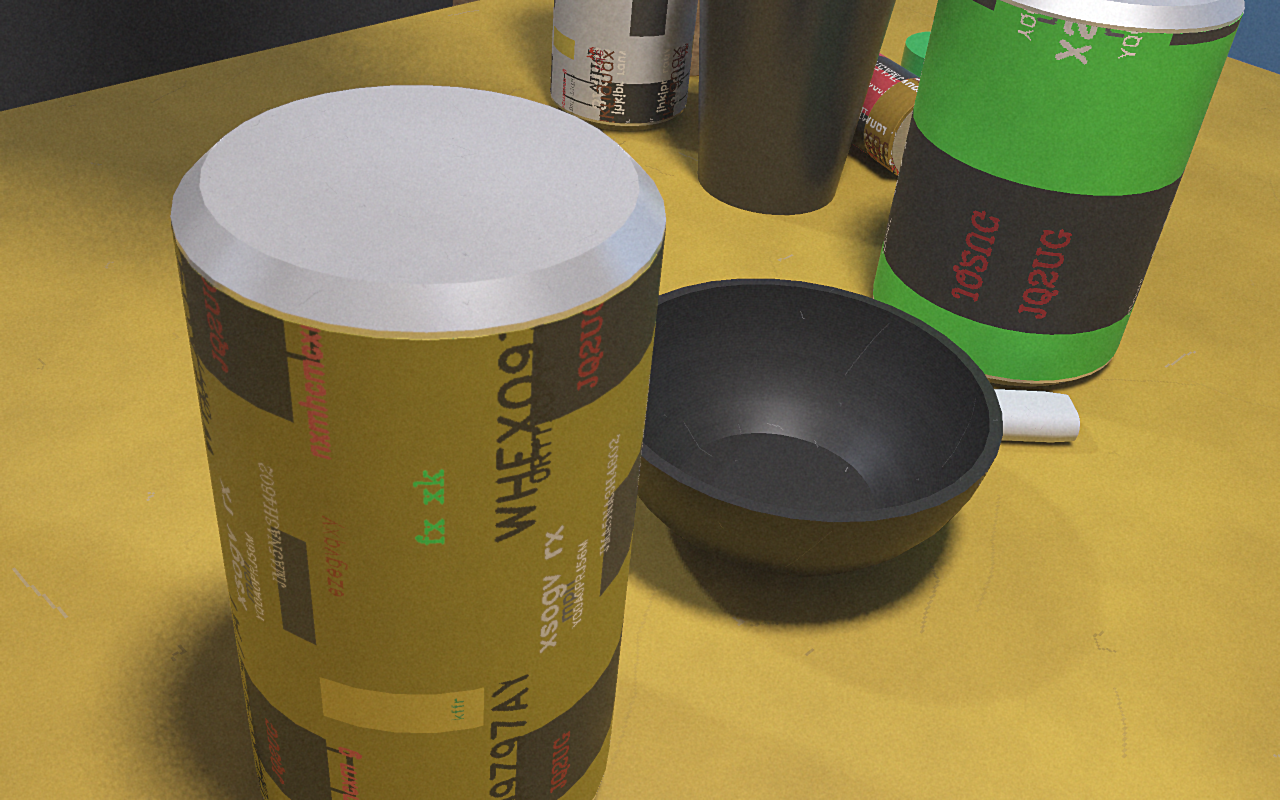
How far away does the can located at column 423, row 433 sit from the point where this was shot? (in mm)
=> 155 millimeters or so.
Estimate depth: pixel column 696, row 438. (in mm)
=> 317 millimeters.
How far off is pixel column 296, row 586 from whoever took this picture? (in mm)
=> Close to 175 millimeters.
Could you check if the bowl located at column 808, row 426 is closer to the camera than 200 millimeters? True or false?
=> false
Report the depth value at pixel column 996, row 70. (in mm)
=> Maybe 310 millimeters.
Identify the one closer to the camera: pixel column 1143, row 307 or pixel column 309, row 510.
=> Pixel column 309, row 510 is closer.
How far does pixel column 892, row 122 lie from the point of view of this shot? (in mm)
=> Maybe 443 millimeters.
From the can located at column 423, row 433, how far is the bowl located at column 808, row 426? (in mm)
=> The distance is about 183 millimeters.
